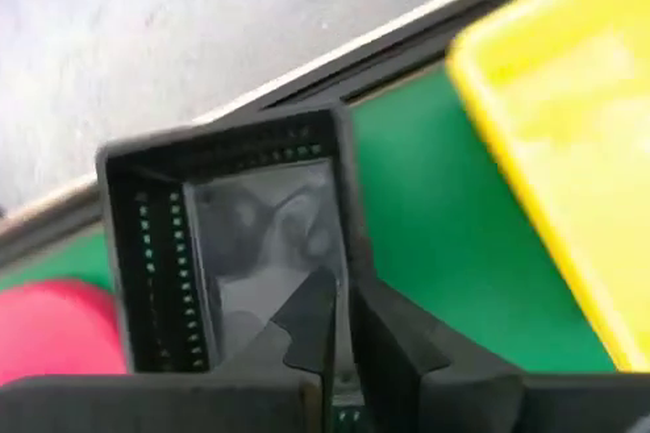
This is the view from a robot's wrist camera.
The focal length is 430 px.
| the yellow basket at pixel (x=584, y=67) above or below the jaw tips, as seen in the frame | above |
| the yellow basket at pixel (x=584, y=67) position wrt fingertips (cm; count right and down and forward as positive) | (11.3, -5.3, 9.8) |
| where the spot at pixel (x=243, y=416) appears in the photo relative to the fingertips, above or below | below |
